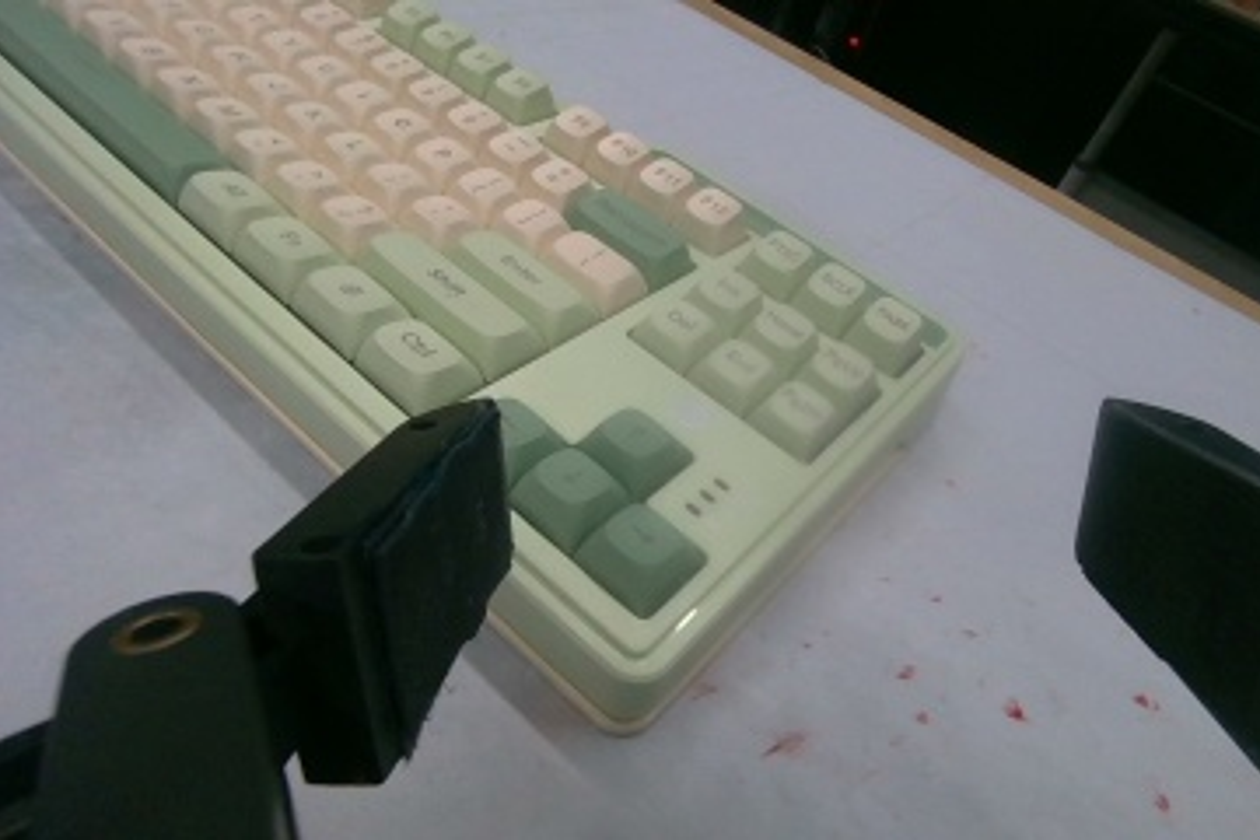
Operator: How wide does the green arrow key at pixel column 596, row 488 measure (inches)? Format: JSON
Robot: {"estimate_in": 0.7}
